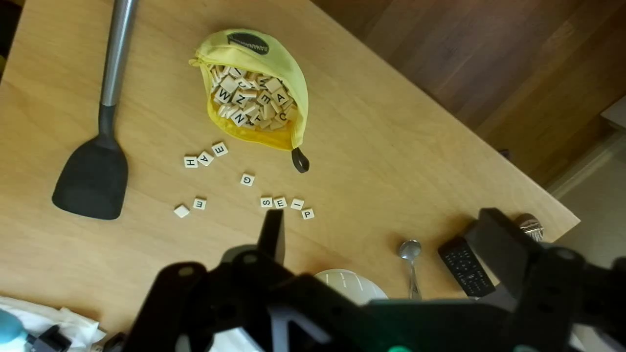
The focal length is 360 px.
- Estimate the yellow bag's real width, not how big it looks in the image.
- 0.156m
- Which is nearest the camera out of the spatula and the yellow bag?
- the yellow bag
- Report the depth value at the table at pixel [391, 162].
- 0.578m
